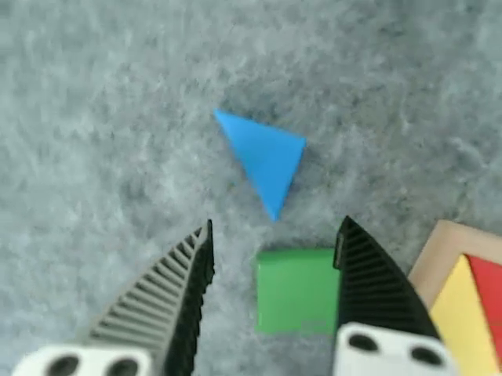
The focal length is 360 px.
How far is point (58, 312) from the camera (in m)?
0.16
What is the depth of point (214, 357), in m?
0.17
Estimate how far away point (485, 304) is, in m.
0.14
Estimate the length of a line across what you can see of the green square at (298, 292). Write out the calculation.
Physical size ≈ 3.6 cm
Edges: (298, 248), (298, 331)
Apparent size = 331 − 248 = 83 px
